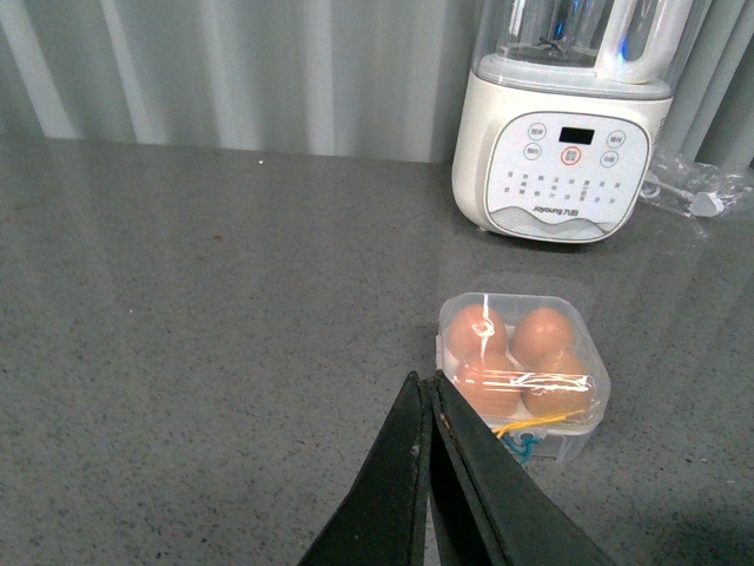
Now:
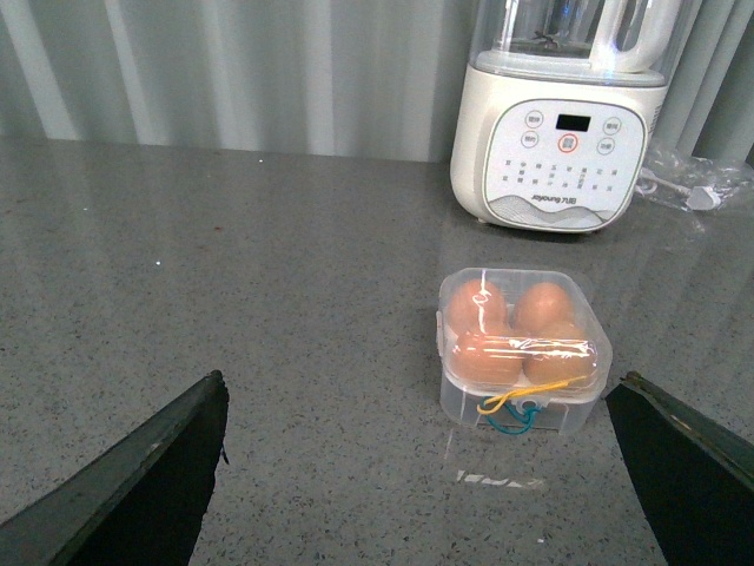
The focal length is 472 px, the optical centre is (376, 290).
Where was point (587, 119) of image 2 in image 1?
[590, 132]
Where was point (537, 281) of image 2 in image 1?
[537, 306]
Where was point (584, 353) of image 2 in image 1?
[583, 387]
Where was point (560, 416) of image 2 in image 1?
[557, 446]
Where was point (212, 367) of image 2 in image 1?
[213, 390]
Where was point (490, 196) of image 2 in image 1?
[491, 207]
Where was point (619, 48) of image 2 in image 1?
[625, 58]
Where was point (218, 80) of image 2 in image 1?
[217, 80]
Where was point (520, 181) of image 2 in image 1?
[521, 192]
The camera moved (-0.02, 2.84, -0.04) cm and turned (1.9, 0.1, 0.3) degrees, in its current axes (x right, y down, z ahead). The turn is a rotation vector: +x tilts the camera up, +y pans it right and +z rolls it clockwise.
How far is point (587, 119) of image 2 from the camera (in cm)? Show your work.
Match in image 1: (590, 132)
Lens distortion: small
Without the rotation = (590, 132) rotated by (-1.9, -0.1, -0.3) degrees = (586, 148)
Disparity in y = 148 − 119 = 29 px
Pixels from centre = 148 − 290 = -142 px
Depth = (focal length × move down − pixels from centre × move ahead) / disparity = (472 × 2.84 − (-142) × (-0.04)) / 29 = (1340.48 − 5.68) / 29 = 1334.8 / 29 = 46.0 cm
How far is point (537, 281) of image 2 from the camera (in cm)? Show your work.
Match in image 1: (537, 306)
Lens distortion: small
Without the rotation = (537, 306) rotated by (-1.9, -0.1, -0.3) degrees = (536, 321)
Disparity in y = 321 − 281 = 40 px
Pixels from centre = 321 − 290 = 31 px
Depth = (focal length × move down − pixels from centre × move ahead) / disparity = (472 × 2.84 − 31 × (-0.04)) / 40 = (1340.48 − (-1.24)) / 40 = 1341.72 / 40 = 33.5 cm
